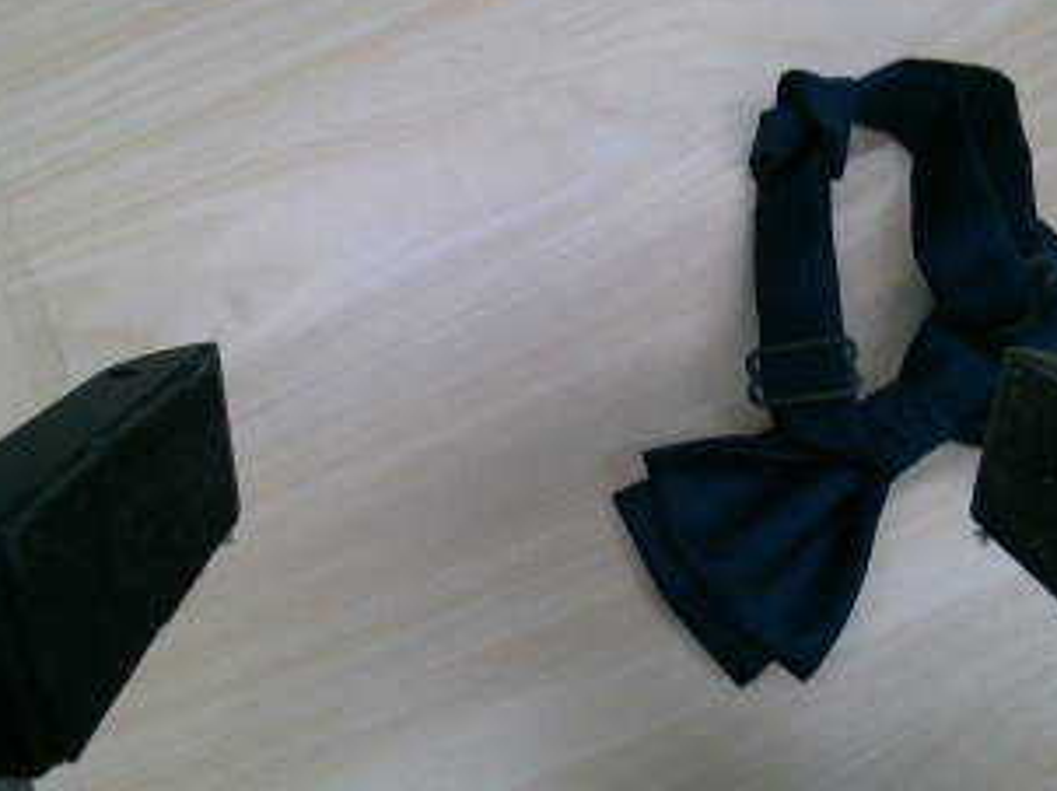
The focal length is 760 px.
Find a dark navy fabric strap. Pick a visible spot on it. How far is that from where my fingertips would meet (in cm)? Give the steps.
Where the fingertips would meet: pixel (621, 385), depth: about 11.2 cm
Dark navy fabric strap: pixel (750, 512), depth: about 16.5 cm
Forward = object depth - fingertip depth = 16.5 - 11.2 = 5.3 cm
Right of the fingertips: about 3.3 cm
Down from the fingertips: about 2.9 cm
Total distance = sqrt(forward^2 + right^2 + down^2) = sqrt(5.3^2 + 3.3^2 + 2.9^2) = 6.9 cm
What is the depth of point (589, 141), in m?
0.187
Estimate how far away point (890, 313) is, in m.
0.176
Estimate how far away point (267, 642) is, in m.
0.175
